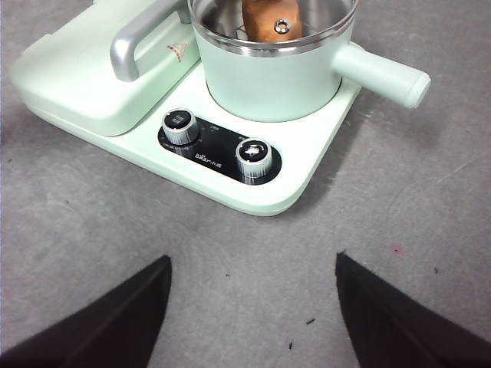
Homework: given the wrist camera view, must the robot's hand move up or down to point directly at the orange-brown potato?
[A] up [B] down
A
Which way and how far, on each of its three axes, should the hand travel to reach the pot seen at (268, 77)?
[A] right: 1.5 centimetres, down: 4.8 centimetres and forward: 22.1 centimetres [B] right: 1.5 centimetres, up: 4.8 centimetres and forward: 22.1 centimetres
B
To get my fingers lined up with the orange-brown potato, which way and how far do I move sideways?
right: 0.8 centimetres
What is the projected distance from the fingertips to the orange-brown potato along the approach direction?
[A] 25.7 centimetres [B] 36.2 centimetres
A
